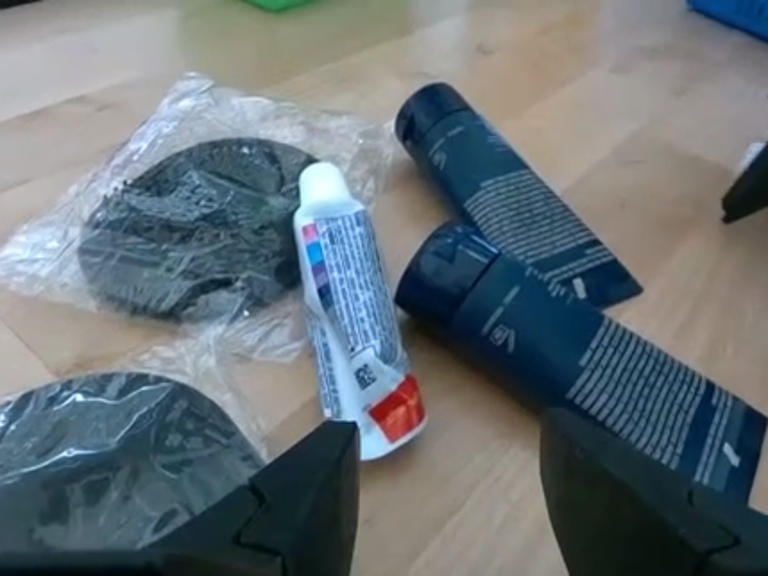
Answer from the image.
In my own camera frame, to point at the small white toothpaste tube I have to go up.
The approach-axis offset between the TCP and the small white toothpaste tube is 3.7 centimeters.
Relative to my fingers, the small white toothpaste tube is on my left.
